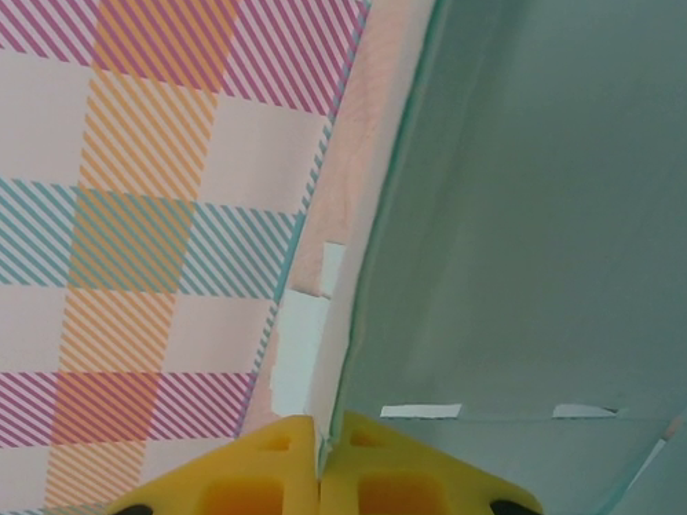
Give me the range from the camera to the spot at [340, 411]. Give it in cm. Estimated at 7.5 centimeters.
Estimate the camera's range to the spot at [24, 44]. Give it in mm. Looks like 322 millimeters.
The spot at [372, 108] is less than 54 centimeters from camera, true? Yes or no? yes
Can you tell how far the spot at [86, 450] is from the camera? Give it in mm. That's 507 millimeters.
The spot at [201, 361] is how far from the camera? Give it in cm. 50.4 centimeters.
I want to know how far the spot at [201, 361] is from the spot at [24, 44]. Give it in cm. That's roughly 30.1 centimeters.
